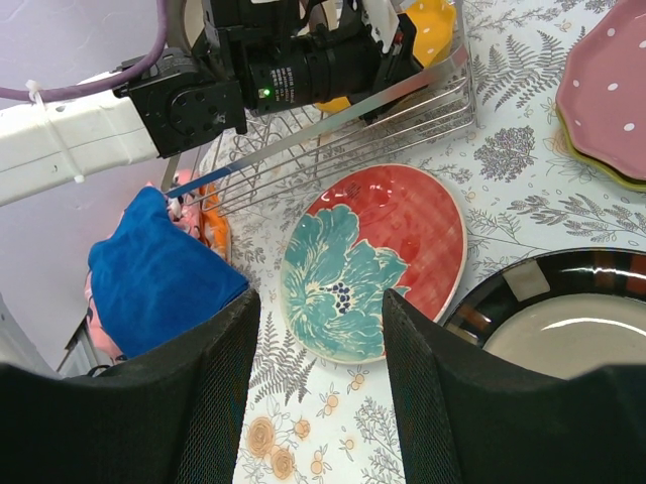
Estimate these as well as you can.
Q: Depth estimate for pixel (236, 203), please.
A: Roughly 62.4cm from the viewpoint.
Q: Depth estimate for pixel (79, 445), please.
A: Roughly 4.6cm from the viewpoint.
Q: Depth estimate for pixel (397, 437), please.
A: Roughly 33.9cm from the viewpoint.
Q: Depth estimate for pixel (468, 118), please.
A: Roughly 42.6cm from the viewpoint.
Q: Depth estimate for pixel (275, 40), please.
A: Roughly 30.1cm from the viewpoint.
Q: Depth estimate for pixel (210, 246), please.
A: Roughly 59.7cm from the viewpoint.
